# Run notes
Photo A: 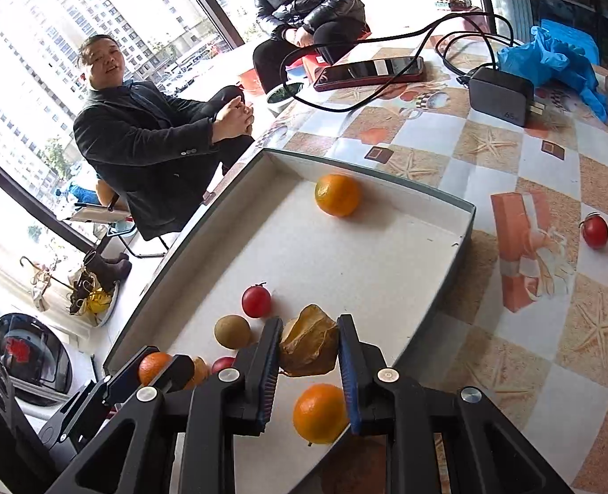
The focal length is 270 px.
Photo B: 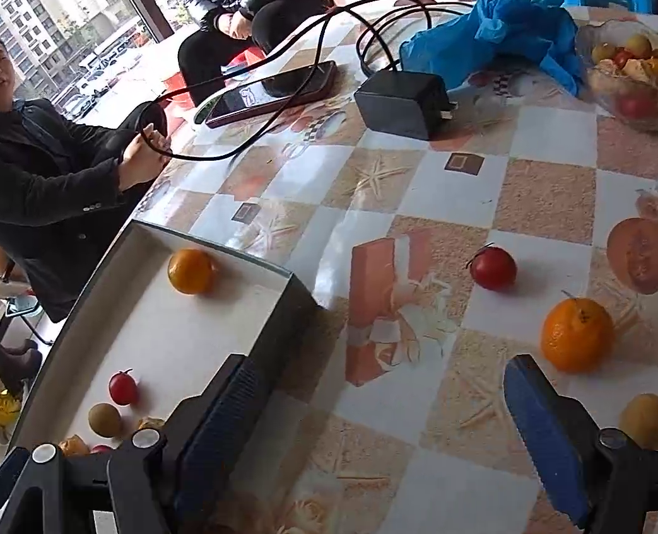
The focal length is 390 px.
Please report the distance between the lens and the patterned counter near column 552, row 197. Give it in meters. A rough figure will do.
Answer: 0.21 m
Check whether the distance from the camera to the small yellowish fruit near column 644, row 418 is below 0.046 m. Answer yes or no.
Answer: No
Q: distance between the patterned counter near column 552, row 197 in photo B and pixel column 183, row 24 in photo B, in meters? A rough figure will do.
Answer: 2.08 m
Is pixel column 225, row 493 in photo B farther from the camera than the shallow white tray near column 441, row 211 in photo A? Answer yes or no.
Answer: Yes
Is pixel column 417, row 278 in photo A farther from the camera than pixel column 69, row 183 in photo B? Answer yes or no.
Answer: No
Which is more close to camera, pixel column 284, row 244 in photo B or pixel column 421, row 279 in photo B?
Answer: Pixel column 421, row 279 in photo B
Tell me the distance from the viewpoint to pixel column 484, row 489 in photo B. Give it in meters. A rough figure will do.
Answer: 0.15 m
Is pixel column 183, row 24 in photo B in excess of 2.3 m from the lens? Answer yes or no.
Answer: No
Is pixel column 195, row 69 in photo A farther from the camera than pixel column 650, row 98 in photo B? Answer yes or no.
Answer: Yes
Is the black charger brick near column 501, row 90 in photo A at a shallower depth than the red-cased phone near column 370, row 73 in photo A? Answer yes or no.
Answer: Yes
